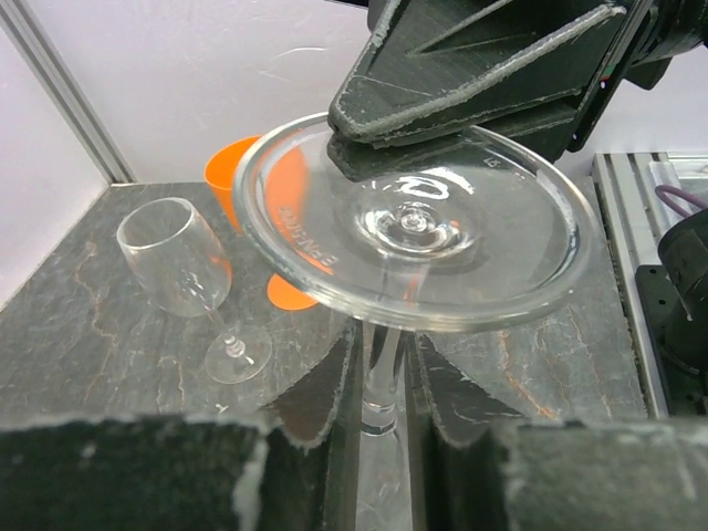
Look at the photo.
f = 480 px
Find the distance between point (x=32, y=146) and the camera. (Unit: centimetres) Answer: Around 67 centimetres.
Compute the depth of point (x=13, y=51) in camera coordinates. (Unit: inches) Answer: 25 inches.
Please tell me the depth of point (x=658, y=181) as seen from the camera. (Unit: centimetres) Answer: That's 55 centimetres.
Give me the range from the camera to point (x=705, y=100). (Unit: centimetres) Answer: Close to 53 centimetres.
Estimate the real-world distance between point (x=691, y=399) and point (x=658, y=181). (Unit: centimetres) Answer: They're about 30 centimetres apart.
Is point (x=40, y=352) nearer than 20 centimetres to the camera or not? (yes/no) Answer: No.
